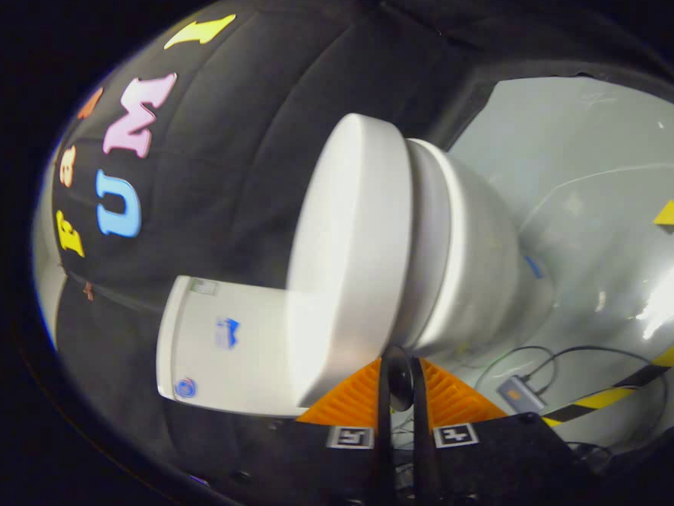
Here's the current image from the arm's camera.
closest to lens, point (438, 93) or point (220, 312)	Point (220, 312).
point (222, 367) z-depth	0.407 meters.
closest to lens, point (250, 377) or point (534, 372)	Point (534, 372).
